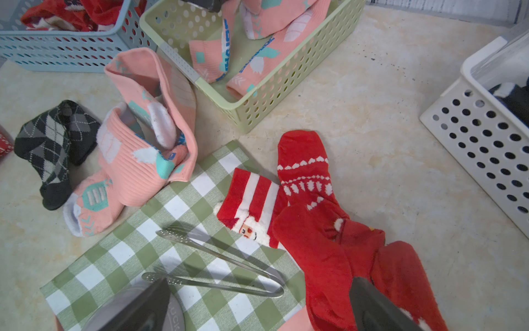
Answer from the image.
Compute the x-y correction (end-effector frame, no approach) needed to point the gripper at the green basket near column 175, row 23.
1. left: 0.138 m, up: 0.158 m
2. right: 0.138 m, down: 0.158 m
3. left: 0.138 m, down: 0.158 m
4. right: 0.138 m, up: 0.158 m
1. left: 0.138 m, up: 0.158 m
Looking at the image, how far left or right of the fingertips is the striped Santa sock near column 254, row 202? Give it in metres.
Left: 0.010 m.
0.4 m forward along the gripper axis — would that still leave it short of the green basket?
1. No
2. Yes
1. No
how far do the fingers have to go forward to get to the striped Santa sock near column 254, row 202
1. 0.139 m
2. 0.198 m
3. 0.098 m
4. 0.281 m
1. 0.139 m
